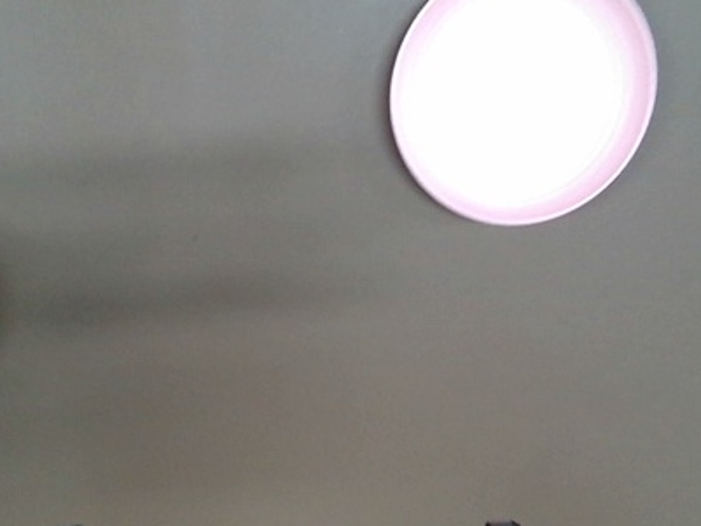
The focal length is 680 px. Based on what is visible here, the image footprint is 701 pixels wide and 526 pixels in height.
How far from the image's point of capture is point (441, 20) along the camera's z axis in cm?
50.8

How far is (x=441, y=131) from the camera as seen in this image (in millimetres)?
536

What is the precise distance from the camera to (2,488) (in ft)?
2.09

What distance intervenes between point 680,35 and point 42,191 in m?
0.52

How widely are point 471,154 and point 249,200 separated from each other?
0.18 metres

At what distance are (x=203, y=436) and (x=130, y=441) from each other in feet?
0.23

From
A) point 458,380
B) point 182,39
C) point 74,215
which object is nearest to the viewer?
point 182,39

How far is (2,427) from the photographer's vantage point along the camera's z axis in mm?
617

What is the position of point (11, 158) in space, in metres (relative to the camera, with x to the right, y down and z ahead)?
(-0.277, -0.086, 0.545)

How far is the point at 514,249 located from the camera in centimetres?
57.3

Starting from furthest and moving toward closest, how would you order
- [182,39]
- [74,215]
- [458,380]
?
1. [458,380]
2. [74,215]
3. [182,39]

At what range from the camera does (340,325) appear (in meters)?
0.59

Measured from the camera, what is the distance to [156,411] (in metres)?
0.61

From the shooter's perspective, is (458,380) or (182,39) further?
(458,380)

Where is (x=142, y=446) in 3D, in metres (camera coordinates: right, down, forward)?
(-0.196, 0.173, 0.624)

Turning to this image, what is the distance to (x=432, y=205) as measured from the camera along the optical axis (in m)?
0.56

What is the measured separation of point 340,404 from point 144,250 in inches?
8.67

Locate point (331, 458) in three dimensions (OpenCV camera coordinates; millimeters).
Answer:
(-18, 184, 629)

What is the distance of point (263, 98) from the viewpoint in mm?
535

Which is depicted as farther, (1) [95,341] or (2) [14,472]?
(2) [14,472]

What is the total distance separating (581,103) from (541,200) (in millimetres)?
79

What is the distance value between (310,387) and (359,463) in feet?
0.30

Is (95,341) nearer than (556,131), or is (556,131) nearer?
(556,131)
